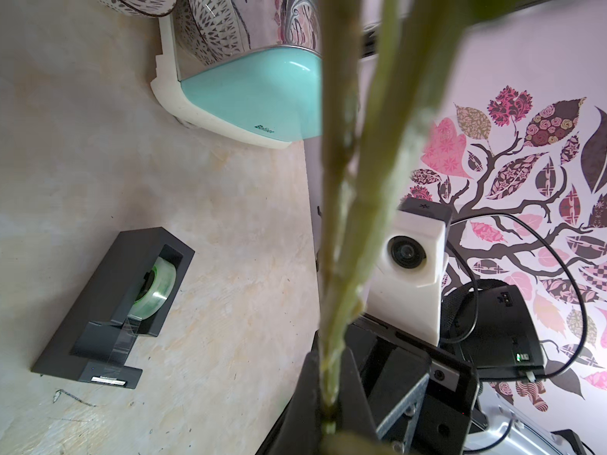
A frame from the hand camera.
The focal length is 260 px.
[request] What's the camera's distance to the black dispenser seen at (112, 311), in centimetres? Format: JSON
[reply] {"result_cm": 19.0}
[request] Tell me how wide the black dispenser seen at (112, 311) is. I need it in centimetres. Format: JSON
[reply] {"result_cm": 6.9}
